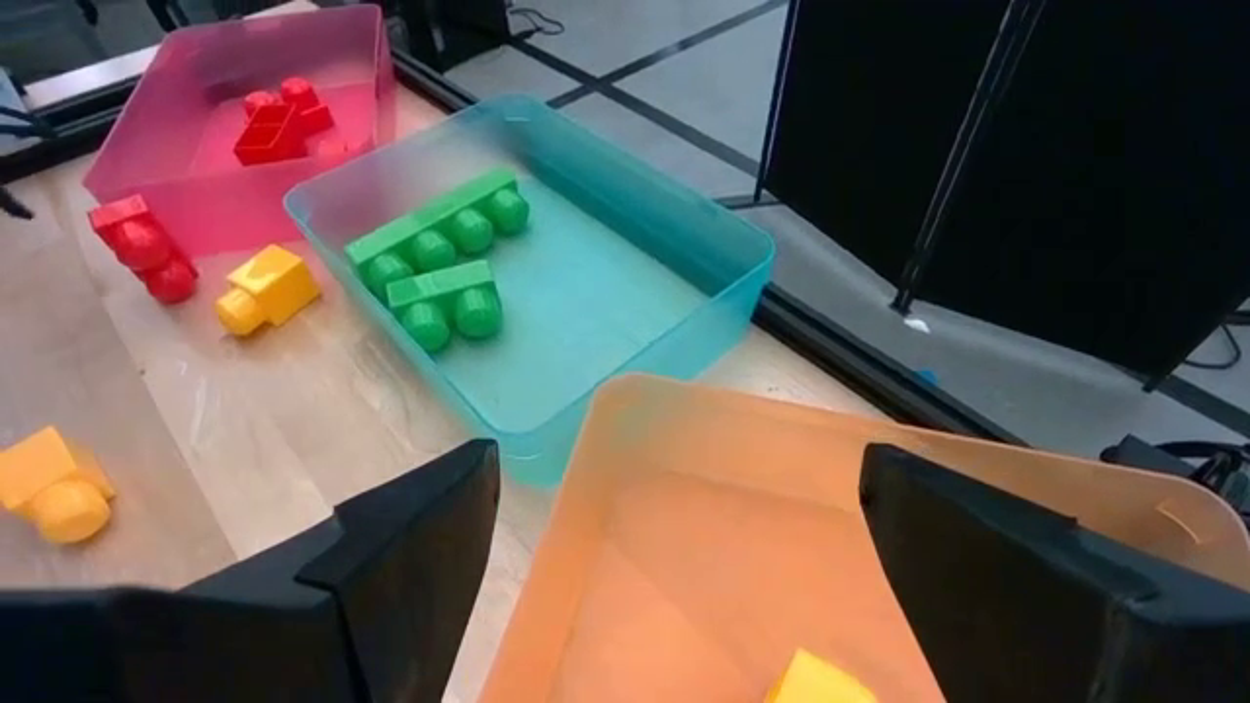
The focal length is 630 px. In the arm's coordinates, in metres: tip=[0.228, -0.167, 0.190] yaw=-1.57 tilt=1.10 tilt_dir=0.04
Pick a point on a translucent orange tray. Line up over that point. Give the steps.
Translucent orange tray: pixel (706, 573)
Going straight down, the gripper lands: below the picture
Offset right in the picture: about 0.010 m
Offset up in the picture: about 0.063 m
Picture right, in the arm's axes = (cos(yaw), sin(yaw)) = (cos(-1.57), sin(-1.57)) = (0.001, -1.000)
Picture up, in the arm's axes = (-sin(yaw), cos(yaw)) = (1.000, 0.001)
Move = offset right * picture right + offset up * picture up = 0.010 * (0.001, -1.000) + 0.063 * (1.000, 0.001) = (0.063, -0.010) m
Goal = tip + move = (0.228, -0.167) + (0.063, -0.010) = (0.291, -0.177) m
Length of the move = sqrt(0.063^2 + (-0.010)^2) = 0.064 m
Lined up before the move (within 0.02 m)? 0.064 >= 0.02, so no
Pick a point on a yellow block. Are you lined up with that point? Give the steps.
Yellow block: pixel (270, 291)
Going straight down, the gripper lands: below the picture
Offset right in the picture: about -0.249 m
Offset up in the picture: about 0.235 m
Picture right, in the arm's axes = (cos(yaw), sin(yaw)) = (cos(-1.57), sin(-1.57)) = (0.001, -1.000)
Picture up, in the arm's axes = (-sin(yaw), cos(yaw)) = (1.000, 0.001)
Move = offset right * picture right + offset up * picture up = -0.249 * (0.001, -1.000) + 0.235 * (1.000, 0.001) = (0.235, 0.249) m
Goal = tip + move = (0.228, -0.167) + (0.235, 0.249) = (0.463, 0.082) m
Length of the move = sqrt(0.235^2 + 0.249^2) = 0.342 m
Lined up (within 0.02 m)? 0.342 >= 0.02, so no
